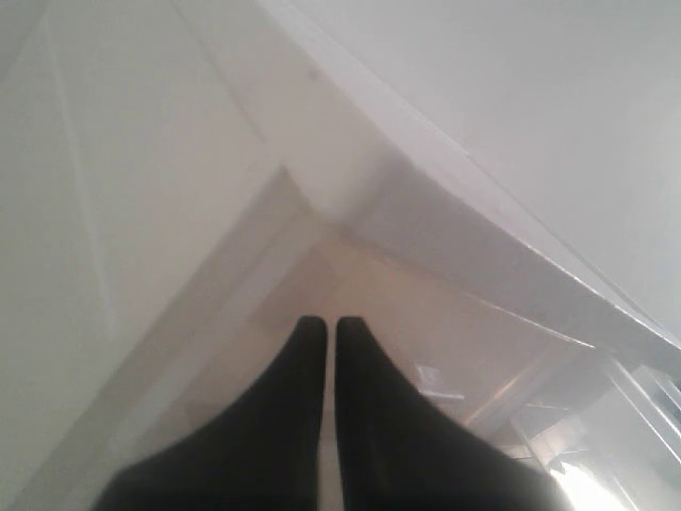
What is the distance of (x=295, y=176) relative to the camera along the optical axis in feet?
0.330

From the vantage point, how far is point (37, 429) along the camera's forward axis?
0.453ft

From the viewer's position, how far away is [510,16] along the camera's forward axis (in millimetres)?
407

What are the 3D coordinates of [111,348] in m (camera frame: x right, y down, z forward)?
(-0.055, 0.028, 0.128)

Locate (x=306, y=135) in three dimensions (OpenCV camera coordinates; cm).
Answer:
(-0.6, -1.9, 10.1)

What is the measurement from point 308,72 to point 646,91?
0.512 m

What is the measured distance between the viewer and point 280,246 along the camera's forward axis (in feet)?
0.341

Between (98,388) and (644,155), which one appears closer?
(98,388)

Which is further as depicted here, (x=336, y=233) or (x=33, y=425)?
(x=33, y=425)

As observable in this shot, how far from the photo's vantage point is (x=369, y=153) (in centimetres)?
9.0

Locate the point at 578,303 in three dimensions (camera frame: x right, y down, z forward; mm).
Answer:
(78, 23, 171)

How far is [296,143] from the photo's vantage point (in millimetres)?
103

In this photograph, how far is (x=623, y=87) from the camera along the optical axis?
494mm

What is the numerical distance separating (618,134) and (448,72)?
22.3 cm

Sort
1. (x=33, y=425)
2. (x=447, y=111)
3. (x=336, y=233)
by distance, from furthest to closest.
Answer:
(x=447, y=111) → (x=33, y=425) → (x=336, y=233)

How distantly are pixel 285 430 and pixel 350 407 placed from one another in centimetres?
1.7

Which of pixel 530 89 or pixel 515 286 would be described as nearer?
pixel 515 286

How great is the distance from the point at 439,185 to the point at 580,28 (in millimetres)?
418

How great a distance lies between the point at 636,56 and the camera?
0.480 metres

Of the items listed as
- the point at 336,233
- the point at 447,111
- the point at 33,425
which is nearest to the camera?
the point at 336,233

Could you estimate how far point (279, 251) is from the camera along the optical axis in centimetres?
10.4

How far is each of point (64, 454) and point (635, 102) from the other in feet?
1.805

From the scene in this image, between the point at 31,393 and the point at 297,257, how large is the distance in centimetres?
9.6
